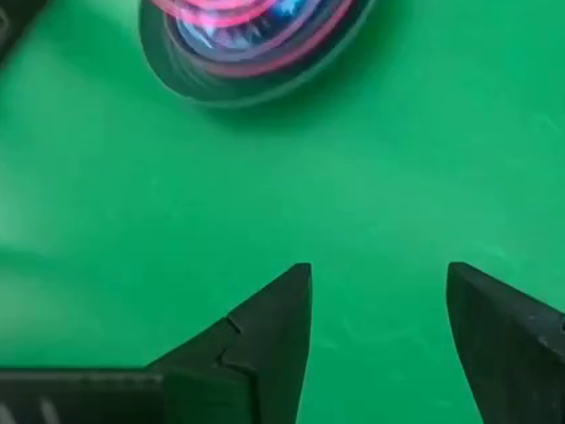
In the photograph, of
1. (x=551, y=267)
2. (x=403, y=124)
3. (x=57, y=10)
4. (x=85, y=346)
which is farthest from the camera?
(x=57, y=10)

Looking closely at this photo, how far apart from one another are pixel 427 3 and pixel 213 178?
9.38 inches

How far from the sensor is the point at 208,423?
0.151 feet

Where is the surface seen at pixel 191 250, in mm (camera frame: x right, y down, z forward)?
(-79, 34, 396)

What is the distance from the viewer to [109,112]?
1.574 feet

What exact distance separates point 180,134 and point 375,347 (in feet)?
0.883

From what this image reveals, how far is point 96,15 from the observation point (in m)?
0.524

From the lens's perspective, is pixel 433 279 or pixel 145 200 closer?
pixel 433 279

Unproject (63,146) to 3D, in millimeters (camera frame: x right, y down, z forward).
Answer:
(-237, -72, 501)

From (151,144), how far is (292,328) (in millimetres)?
395

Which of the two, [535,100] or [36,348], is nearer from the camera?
[535,100]

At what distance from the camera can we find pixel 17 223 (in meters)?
0.504

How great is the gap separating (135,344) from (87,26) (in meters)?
0.370

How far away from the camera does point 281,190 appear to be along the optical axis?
1.207 ft

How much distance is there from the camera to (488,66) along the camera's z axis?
31.0 cm

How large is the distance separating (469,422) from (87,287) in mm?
359

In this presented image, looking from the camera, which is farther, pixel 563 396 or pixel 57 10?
pixel 57 10

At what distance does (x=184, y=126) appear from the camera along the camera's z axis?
1.412ft

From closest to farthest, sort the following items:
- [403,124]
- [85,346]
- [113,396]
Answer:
[113,396], [403,124], [85,346]

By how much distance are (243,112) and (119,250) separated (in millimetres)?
177

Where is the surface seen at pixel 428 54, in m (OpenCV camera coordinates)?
(0.118, -0.127, 0.333)

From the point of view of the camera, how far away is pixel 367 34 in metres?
0.361

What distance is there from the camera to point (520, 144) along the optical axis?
0.288 metres
